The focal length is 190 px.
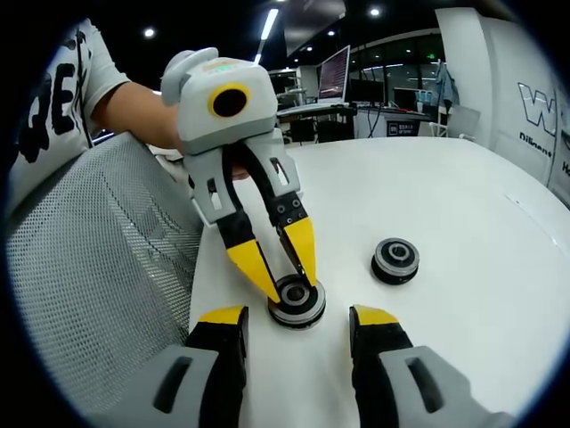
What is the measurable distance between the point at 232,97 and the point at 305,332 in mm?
166

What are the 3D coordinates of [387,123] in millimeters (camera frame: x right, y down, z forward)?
(1003, -1012, 1640)

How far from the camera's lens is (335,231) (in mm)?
205

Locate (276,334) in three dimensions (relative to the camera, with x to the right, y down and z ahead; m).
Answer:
(-0.012, 0.084, 0.119)

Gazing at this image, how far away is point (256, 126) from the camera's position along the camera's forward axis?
0.131 metres

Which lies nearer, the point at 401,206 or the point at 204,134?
the point at 204,134

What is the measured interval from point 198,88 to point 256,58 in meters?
4.953

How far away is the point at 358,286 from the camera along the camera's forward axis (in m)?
0.143

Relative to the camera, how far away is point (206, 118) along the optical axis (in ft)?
0.333

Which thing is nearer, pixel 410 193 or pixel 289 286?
pixel 289 286

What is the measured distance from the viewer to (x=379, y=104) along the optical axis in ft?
6.777

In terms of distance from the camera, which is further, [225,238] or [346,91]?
[346,91]

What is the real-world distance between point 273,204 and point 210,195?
48 millimetres

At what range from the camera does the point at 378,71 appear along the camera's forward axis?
9.279ft

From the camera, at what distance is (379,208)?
0.751 feet

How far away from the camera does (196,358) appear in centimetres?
5.1

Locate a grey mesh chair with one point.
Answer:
[99,268]

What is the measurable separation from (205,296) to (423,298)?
19.2 cm
